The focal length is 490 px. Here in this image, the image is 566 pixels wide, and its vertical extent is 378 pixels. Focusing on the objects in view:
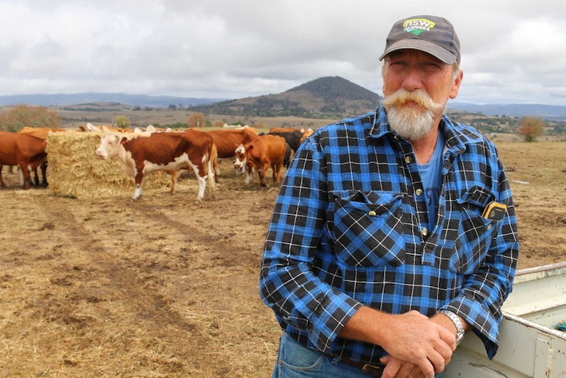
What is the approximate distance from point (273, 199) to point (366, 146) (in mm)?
10353

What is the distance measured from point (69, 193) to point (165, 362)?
9.47 metres

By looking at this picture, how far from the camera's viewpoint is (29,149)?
13.0 m

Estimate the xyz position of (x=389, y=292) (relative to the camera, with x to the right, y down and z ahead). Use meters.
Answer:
(0.38, 0.37, 1.74)

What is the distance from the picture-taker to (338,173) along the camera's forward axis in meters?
1.79

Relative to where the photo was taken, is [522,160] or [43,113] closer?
[522,160]

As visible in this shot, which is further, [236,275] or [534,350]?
[236,275]

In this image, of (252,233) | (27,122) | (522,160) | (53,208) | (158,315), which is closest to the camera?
(158,315)

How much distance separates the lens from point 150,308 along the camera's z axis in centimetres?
518

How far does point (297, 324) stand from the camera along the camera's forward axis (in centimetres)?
170

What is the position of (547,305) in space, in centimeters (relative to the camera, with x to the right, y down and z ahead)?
(164, 72, 305)

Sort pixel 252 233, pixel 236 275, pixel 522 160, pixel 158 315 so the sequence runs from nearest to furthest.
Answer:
pixel 158 315, pixel 236 275, pixel 252 233, pixel 522 160

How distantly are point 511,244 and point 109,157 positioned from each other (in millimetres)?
11473

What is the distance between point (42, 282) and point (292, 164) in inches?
201

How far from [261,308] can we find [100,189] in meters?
9.02

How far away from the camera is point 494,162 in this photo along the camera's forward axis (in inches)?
81.1

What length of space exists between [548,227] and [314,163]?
8.90 m

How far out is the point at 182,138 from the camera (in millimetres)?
11842

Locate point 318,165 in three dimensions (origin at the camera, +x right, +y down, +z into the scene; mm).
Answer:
(132, -88, 1791)

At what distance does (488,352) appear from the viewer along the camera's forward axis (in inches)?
77.4

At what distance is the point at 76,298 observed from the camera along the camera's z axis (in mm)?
5386

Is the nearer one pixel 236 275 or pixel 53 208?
pixel 236 275

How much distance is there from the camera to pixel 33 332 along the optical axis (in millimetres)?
4511
